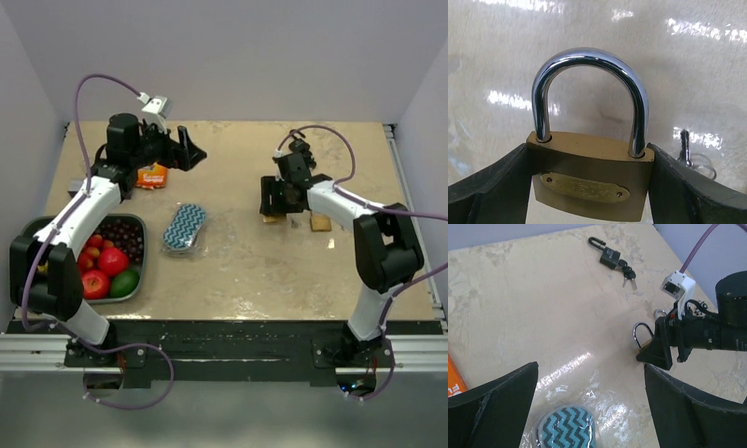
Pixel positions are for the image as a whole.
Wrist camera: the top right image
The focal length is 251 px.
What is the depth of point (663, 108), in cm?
17.2
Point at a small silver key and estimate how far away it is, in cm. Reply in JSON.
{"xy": [686, 149], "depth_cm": 17.8}
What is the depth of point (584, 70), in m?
0.173
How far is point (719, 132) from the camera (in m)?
0.171
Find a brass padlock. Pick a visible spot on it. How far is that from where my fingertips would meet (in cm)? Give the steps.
Where the fingertips would meet: pixel (590, 150), depth ~ 14.9 cm
Brass padlock: pixel (589, 183), depth ~ 12.9 cm
Forward = object depth - fingertip depth = 12.9 - 14.9 = -2.0 cm
Right of the fingertips ~ 0.0 cm
Down from the fingertips ~ 1.5 cm
Distance = sqrt(forward**2 + right**2 + down**2) = sqrt((-2.0)**2 + 0.0**2 + 1.5**2) = 2.5 cm
